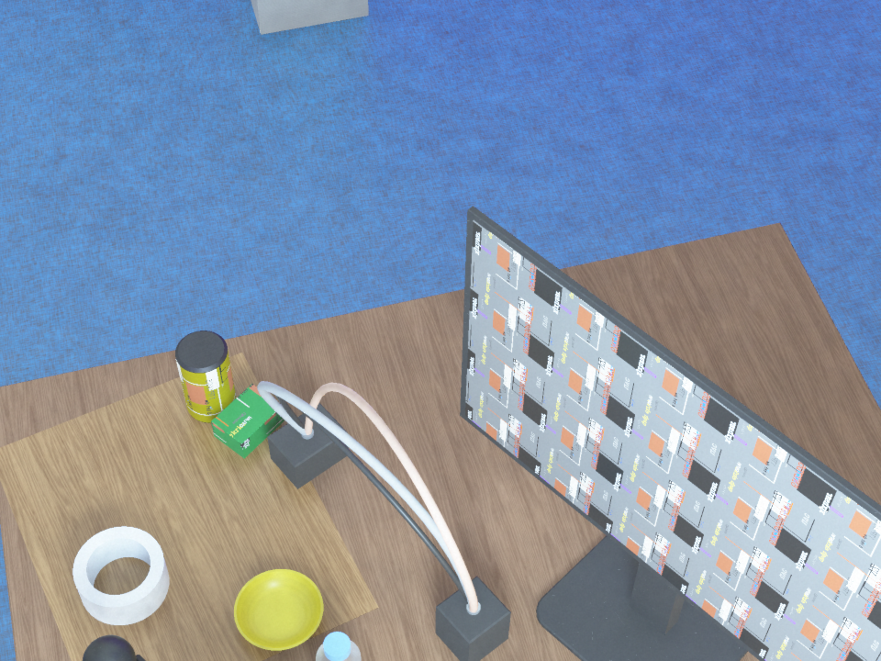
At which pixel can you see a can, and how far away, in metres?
(205,374), 1.888 metres

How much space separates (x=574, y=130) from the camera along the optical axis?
3440mm

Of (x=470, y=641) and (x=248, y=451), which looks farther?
(x=248, y=451)

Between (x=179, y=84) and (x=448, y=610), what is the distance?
2.08 meters

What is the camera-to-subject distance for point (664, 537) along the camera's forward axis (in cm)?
163.0

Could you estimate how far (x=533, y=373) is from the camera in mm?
1626

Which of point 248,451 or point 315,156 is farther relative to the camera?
point 315,156

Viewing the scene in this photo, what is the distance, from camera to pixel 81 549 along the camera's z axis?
5.952 feet

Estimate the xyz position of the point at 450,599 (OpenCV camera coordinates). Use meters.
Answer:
(0.011, 0.311, 1.751)

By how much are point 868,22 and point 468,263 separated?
240.7 cm

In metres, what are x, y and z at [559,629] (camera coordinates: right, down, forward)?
(0.141, 0.356, 1.800)

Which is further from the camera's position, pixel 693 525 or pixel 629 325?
pixel 693 525

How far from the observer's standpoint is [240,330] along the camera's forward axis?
3094 mm

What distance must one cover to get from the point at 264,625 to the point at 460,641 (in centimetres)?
24.1

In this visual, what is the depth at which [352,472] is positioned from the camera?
6.361ft

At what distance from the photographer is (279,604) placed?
1.82 m

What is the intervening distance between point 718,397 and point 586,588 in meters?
0.51

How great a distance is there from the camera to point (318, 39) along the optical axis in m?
3.61

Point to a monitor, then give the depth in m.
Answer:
(661,482), 1.565 m
